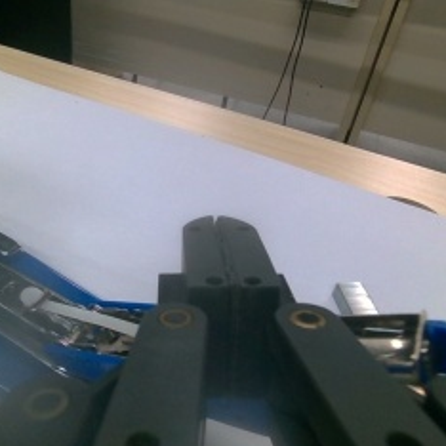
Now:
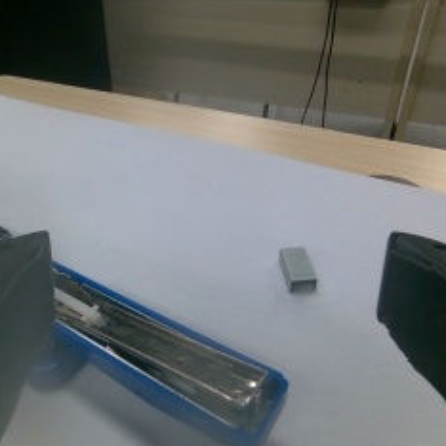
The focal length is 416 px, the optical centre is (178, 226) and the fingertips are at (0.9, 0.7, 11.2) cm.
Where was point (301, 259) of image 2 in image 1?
[362, 297]
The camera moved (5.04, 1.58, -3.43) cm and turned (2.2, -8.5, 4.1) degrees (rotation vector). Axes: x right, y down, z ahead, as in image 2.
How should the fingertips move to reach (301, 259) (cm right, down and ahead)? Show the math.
Same point in image 1: (362, 297)
Lens distortion: small
With the camera's turn undone = (362, 297) rotated by (-2.2, 8.5, -4.1) degrees = (449, 303)
Disparity in x = 449 − 301 = 148 px
Pixels from centre = 449 − 178 = 271 px
Depth = (focal length × move right − pixels from centre × move ahead) ÷ disparity = (416 × 5.04 − 271 × (-3.43)) ÷ 148 = (2096.64 − (-929.53)) ÷ 148 = 3026.17 ÷ 148 = 20.4 cm
Right of the camera = (x − centre x) × depth ÷ focal length = (301 − 178) × 20.4 ÷ 416 = 6.0 cm
Down from the camera = (y − centre y) × depth ÷ focal length = (259 − 226) × 20.4 ÷ 416 = 1.6 cm
From the fingertips = (right, down, depth) − fingertips = (6.0, 1.6, 20.4) − (0.9, 0.7, 11.2) = (5.1, 0.9, 9.2) cm
Would the fingertips close on that exact spot? no
